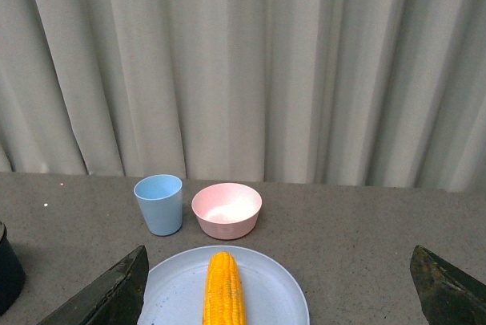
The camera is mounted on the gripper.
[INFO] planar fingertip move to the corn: 33mm to the left / 230mm down
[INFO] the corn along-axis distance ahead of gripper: 146mm
